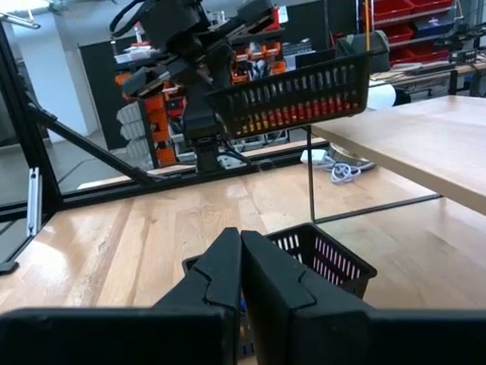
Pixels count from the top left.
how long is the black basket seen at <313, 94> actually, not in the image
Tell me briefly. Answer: Best guess, 5.4 in.
